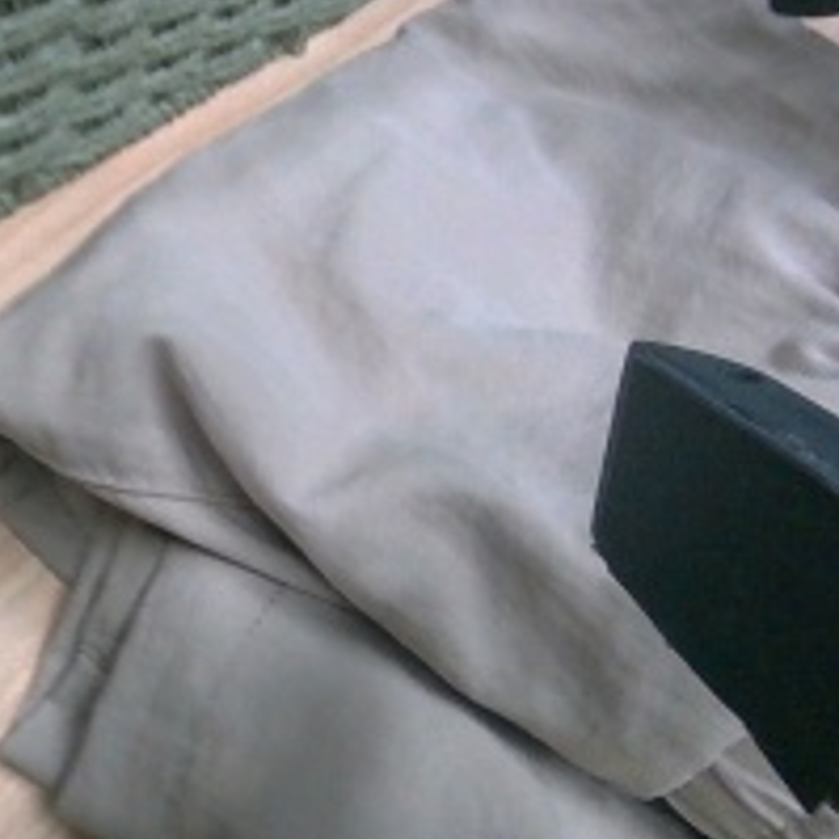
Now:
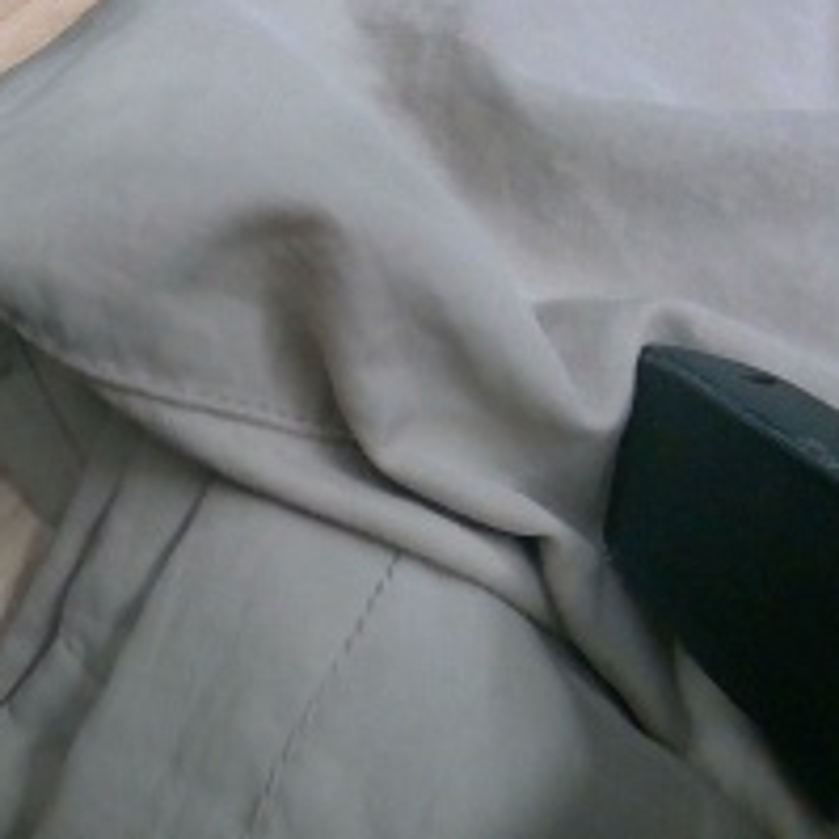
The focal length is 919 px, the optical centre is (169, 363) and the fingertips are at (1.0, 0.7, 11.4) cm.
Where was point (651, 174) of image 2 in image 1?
[447, 354]
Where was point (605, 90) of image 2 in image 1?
[421, 299]
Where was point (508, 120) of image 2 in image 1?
[357, 317]
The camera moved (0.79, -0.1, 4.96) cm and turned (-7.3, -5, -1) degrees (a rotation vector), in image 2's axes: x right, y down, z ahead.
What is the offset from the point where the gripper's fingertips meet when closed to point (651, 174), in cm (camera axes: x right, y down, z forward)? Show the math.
Same point in image 1: (447, 354)
Lens distortion: small
With the camera's turn undone = (447, 354) rotated by (7.3, 5, 1) degrees = (541, 240)
Parallax in x = 541 − 651 = -110 px
Pixels from centre = 541 − 169 = 372 px
Depth = (focal length × move right − pixels from centre × move ahead) ÷ parallax = (919 × 0.79 − 372 × 4.96) ÷ (-110) = (726.01 − 1845.12) ÷ (-110) = -1119.11 ÷ (-110) = 10.2 cm
Right of the camera = (x − centre x) × depth ÷ focal length = (651 − 169) × 10.2 ÷ 919 = 5.3 cm
Down from the camera = (y − centre y) × depth ÷ focal length = (174 − 363) × 10.2 ÷ 919 = -2.1 cm
Offset = (right, down, depth) − fingertips = (5.3, -2.1, 10.2) − (1.0, 0.7, 11.4) = (4.3, -2.8, -1.2) cm
Would the fingertips close on that exact spot? no
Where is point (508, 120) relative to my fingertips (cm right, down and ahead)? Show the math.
Same point in image 1: (357, 317)
Lens distortion: small
With the camera's turn undone = (357, 317) rotated by (7.3, 5, 1) degrees = (448, 200)
Parallax in y = 200 − 120 = 80 px
Pixels from centre = 200 − 363 = -163 px
Depth = (focal length × move down − pixels from centre × move ahead) ÷ parallax = (919 × (-0.1) − (-163) × 4.96) ÷ 80 = (-91.9 − (-808.48)) ÷ 80 = 716.58 ÷ 80 = 9.0 cm
Right of the camera = (x − centre x) × depth ÷ focal length = (508 − 169) × 9.0 ÷ 919 = 3.3 cm
Down from the camera = (y − centre y) × depth ÷ focal length = (120 − 363) × 9.0 ÷ 919 = -2.4 cm
Offset = (right, down, depth) − fingertips = (3.3, -2.4, 9.0) − (1.0, 0.7, 11.4) = (2.3, -3.1, -2.4) cm
Would the fingertips close on that exact spot? no
